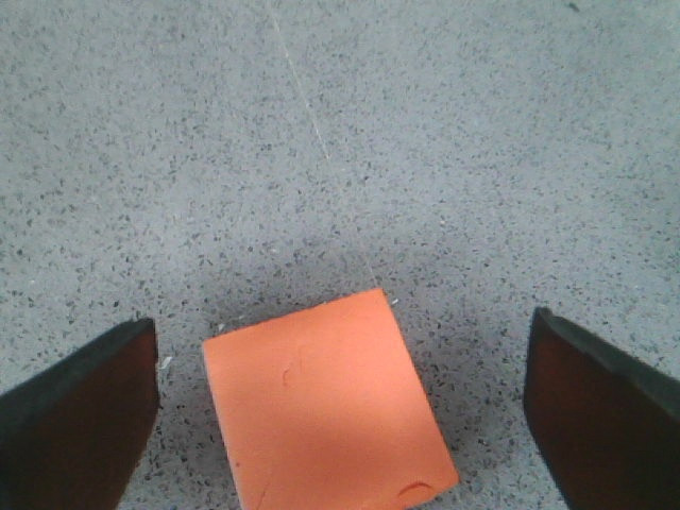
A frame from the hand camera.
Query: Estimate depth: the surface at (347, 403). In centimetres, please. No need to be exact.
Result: 15
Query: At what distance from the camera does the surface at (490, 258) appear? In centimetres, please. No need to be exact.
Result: 25
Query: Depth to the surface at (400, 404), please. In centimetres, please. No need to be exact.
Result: 15
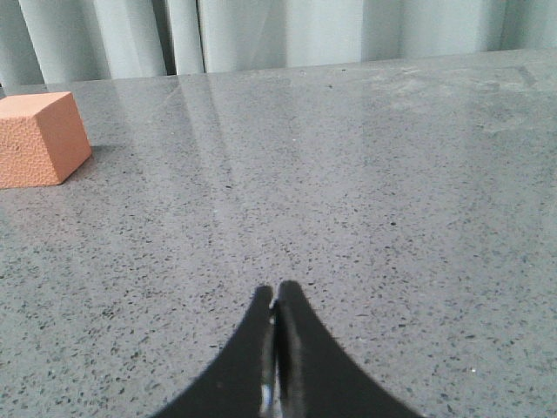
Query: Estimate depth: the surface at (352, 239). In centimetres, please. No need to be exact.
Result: 25
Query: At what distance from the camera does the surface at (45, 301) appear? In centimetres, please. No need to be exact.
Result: 23
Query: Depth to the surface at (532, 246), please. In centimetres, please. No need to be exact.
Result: 24
